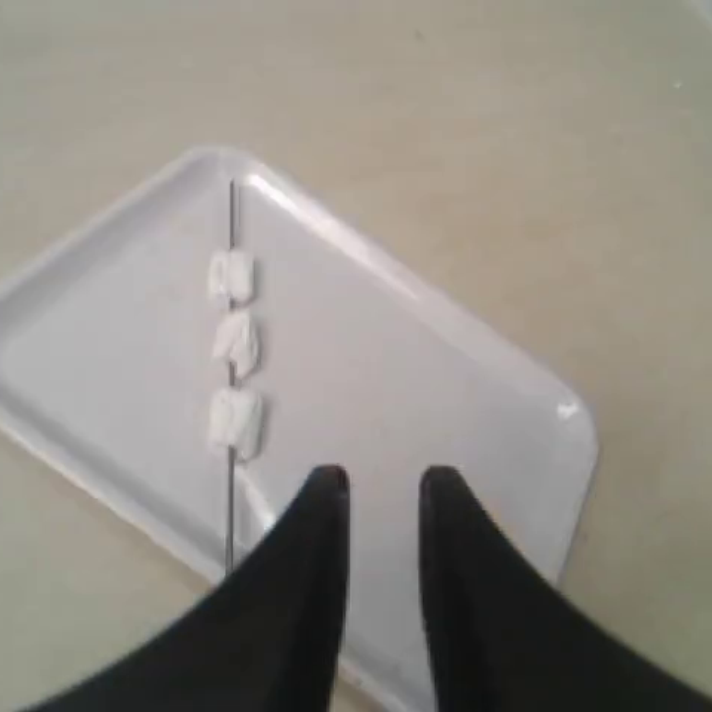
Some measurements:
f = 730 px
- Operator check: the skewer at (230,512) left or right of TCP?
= left
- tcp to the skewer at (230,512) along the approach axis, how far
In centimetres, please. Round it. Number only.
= 14
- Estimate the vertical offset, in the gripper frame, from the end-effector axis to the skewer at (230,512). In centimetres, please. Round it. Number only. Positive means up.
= -10
